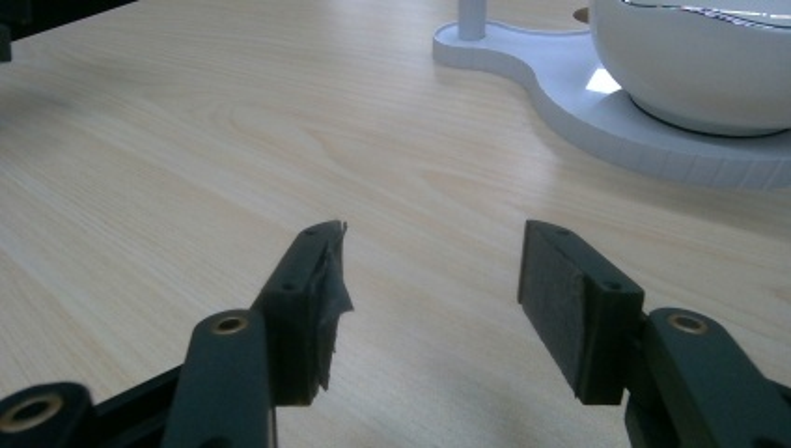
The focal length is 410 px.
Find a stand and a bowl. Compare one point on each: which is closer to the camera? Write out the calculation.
Stand: at (560, 79), depth ≈ 24.0 cm
Bowl: at (700, 64), depth ≈ 15.6 cm
Depths: 15.6 < 24.0
Closer: bowl
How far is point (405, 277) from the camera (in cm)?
16.4
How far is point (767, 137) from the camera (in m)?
0.181
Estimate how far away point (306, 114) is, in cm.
26.8
